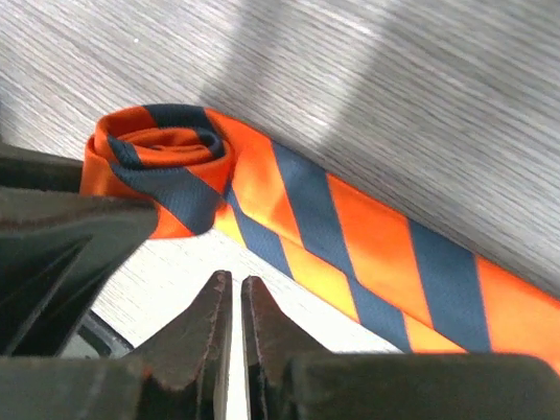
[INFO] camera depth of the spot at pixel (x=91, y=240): 13.0 cm
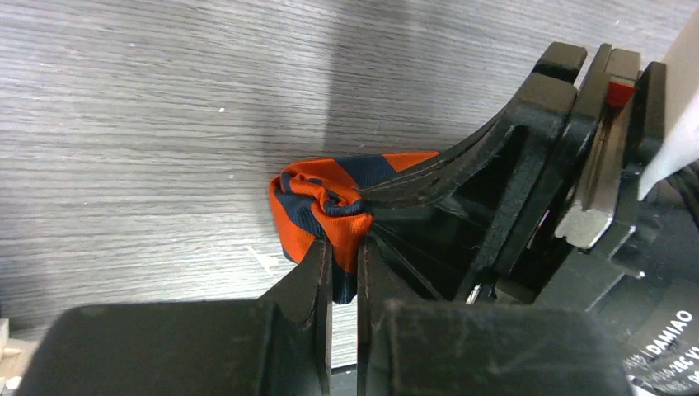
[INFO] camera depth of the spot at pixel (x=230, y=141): 15.3 cm
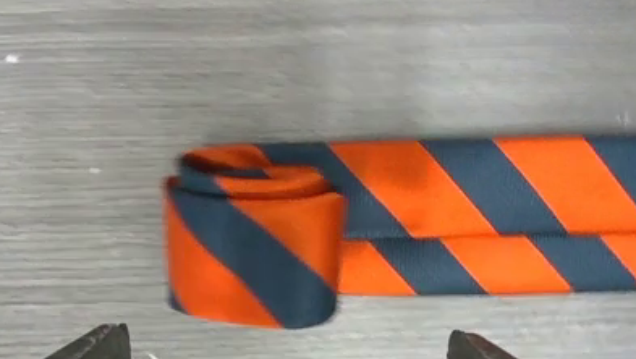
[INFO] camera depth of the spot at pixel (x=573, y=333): 26.0 cm
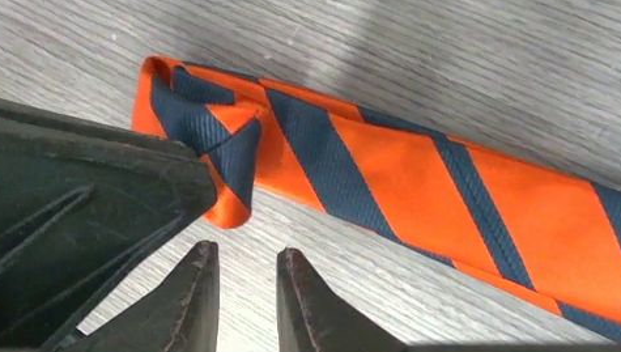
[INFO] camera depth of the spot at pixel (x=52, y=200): 11.9 cm
